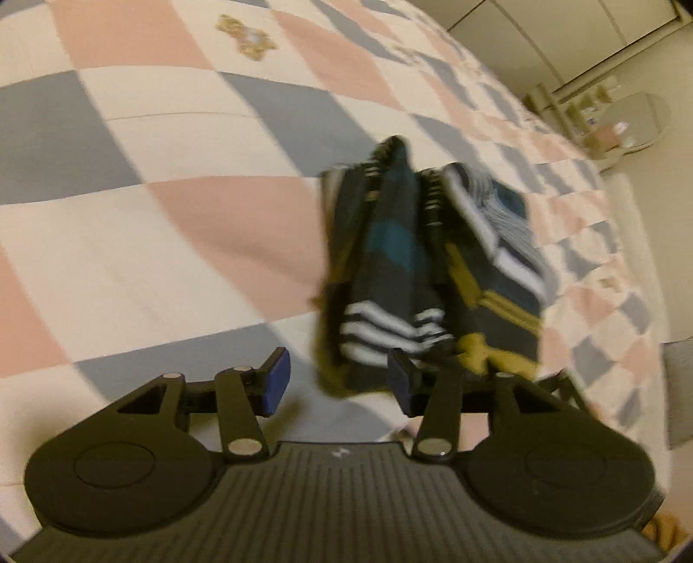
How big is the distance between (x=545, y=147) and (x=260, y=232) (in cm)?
99.7

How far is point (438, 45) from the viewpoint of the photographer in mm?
613

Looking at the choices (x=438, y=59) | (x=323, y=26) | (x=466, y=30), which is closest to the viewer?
(x=323, y=26)

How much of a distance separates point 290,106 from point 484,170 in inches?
14.46

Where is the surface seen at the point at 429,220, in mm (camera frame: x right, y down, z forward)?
(87, -59, 315)

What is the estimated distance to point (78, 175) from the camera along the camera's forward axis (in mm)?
154

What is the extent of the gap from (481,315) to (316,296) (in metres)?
0.15

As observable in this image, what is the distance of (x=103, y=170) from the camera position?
0.17 metres

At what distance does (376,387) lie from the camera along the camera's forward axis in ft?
0.76

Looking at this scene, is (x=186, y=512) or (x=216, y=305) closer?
(x=186, y=512)

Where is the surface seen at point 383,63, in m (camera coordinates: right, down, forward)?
(0.060, -0.334, 0.414)

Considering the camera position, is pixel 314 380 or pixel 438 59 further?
pixel 438 59

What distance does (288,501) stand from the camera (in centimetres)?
4.6

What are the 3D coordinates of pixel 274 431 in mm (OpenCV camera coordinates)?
(-46, 100, 192)

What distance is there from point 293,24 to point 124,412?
0.42 m

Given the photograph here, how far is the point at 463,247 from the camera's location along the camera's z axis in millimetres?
299

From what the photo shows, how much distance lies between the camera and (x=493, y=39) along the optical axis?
1.25 meters

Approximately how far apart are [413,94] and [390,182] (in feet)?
0.89

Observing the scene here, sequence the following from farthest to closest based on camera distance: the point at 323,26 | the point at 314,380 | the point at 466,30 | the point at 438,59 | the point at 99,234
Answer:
1. the point at 466,30
2. the point at 438,59
3. the point at 323,26
4. the point at 314,380
5. the point at 99,234

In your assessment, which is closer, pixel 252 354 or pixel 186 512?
pixel 186 512

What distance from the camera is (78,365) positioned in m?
0.13

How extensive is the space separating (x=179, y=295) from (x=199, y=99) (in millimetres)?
167

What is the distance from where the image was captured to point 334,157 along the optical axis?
0.30 metres
